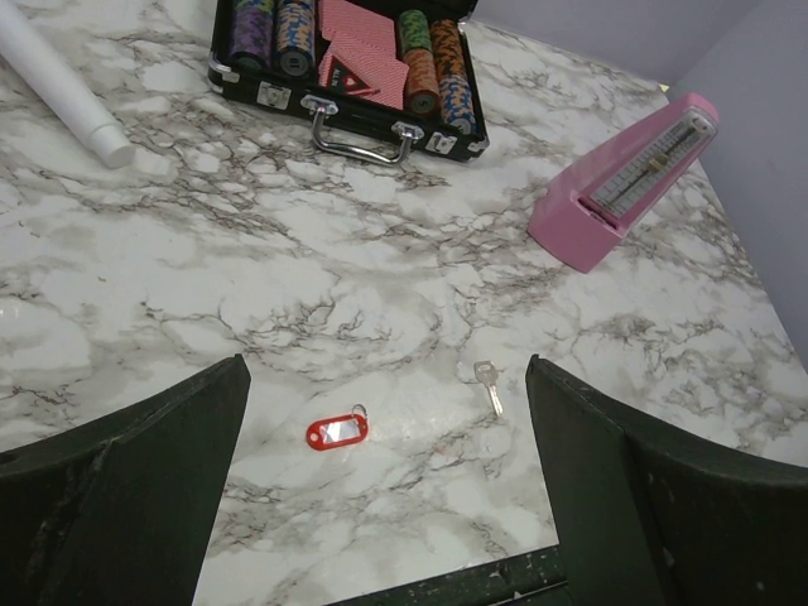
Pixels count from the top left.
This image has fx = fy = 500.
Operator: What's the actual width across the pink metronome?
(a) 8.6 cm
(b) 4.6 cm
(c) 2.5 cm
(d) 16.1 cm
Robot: (a)
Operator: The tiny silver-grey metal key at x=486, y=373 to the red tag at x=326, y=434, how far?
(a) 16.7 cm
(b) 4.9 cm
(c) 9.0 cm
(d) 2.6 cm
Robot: (a)
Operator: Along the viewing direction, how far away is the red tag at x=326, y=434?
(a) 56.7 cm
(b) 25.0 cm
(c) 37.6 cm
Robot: (c)
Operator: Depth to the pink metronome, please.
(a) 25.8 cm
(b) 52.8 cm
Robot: (b)
